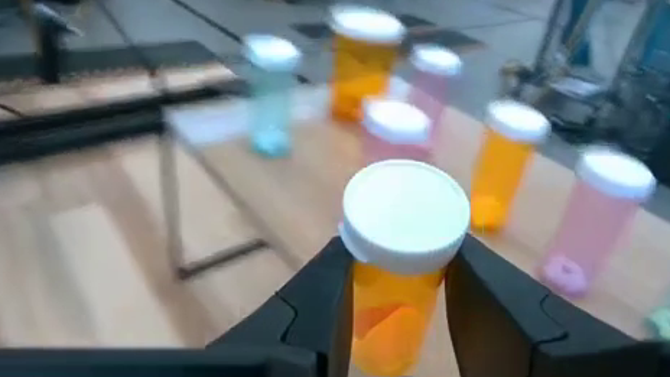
farthest of point (202, 184) and point (290, 332) = point (202, 184)
z offset point (384, 309) from point (511, 360) = 5 cm
lens-to-point (627, 273) distance = 22 cm
depth reading for point (618, 117) = 286 cm
point (498, 218) distance to camera = 23 cm
Euclidean distance point (627, 273) to point (290, 332) = 21 cm
